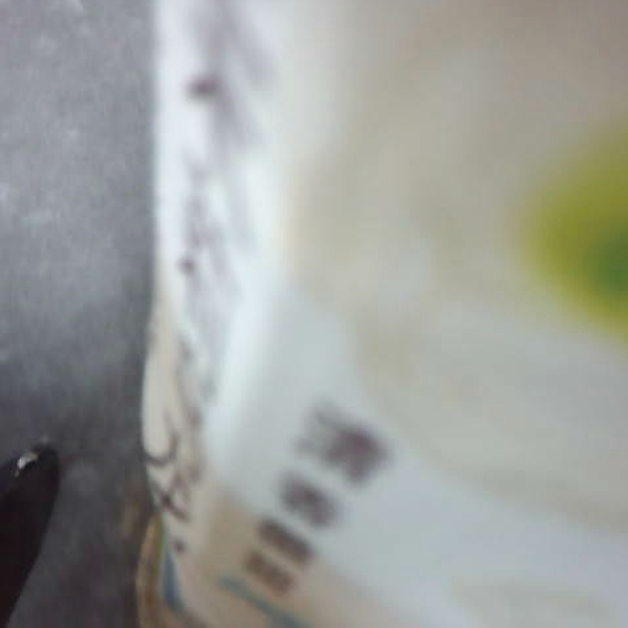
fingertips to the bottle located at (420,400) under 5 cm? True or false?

True.

